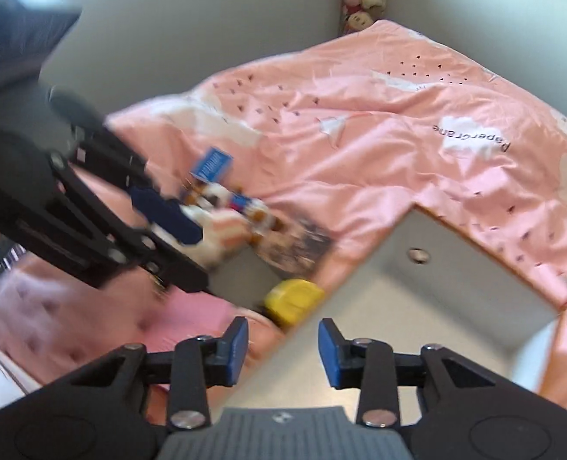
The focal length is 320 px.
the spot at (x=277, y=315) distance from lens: 303 millimeters.
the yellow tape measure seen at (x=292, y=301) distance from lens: 308 millimeters.
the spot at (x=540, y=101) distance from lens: 746 millimeters.
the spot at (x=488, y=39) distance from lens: 1327 millimeters.
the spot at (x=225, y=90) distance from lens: 606 millimeters.
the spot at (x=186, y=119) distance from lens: 463 millimeters.
